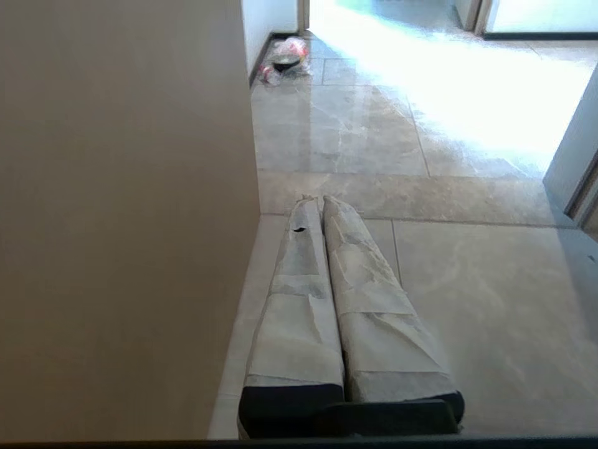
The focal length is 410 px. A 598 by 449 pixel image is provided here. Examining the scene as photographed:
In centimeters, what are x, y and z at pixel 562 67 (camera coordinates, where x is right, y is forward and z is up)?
(142.4, 224.5, 85.0)

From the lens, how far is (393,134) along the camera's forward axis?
1.67 m

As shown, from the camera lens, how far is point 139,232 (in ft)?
1.44

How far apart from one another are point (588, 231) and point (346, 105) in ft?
3.56

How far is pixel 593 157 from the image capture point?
113.8cm

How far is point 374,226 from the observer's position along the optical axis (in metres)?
1.22

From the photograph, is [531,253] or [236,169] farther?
[531,253]

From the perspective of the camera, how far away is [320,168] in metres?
1.47

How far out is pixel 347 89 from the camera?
6.665 feet

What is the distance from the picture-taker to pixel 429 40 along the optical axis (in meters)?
2.62

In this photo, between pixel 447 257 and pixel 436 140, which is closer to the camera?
pixel 447 257

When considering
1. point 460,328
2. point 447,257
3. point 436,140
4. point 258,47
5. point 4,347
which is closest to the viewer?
point 4,347

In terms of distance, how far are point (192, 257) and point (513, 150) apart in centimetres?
138.9

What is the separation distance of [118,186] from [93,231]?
61mm

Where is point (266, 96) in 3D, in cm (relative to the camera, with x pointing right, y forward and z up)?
(-15.8, 197.8, 61.9)

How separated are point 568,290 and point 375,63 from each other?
1688mm

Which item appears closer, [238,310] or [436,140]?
[238,310]

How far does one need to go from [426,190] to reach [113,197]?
1.15 m

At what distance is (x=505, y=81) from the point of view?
208.5 centimetres

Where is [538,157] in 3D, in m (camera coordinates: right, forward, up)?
(0.877, 1.517, 0.245)

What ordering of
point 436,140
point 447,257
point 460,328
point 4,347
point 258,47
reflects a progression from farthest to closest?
point 258,47
point 436,140
point 447,257
point 460,328
point 4,347

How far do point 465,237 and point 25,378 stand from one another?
3.720 ft

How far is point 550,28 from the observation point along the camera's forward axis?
2.56m
